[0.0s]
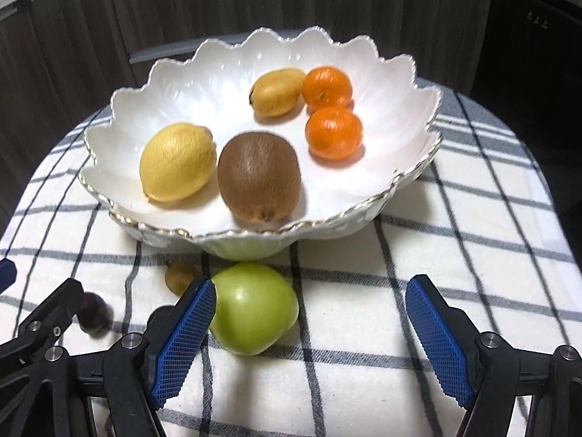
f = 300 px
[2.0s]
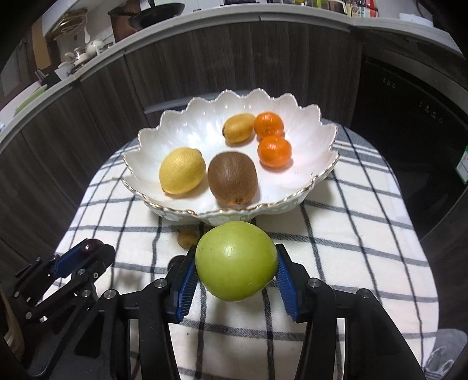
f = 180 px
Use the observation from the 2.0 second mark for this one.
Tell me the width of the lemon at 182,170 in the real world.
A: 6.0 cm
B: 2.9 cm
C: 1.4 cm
A
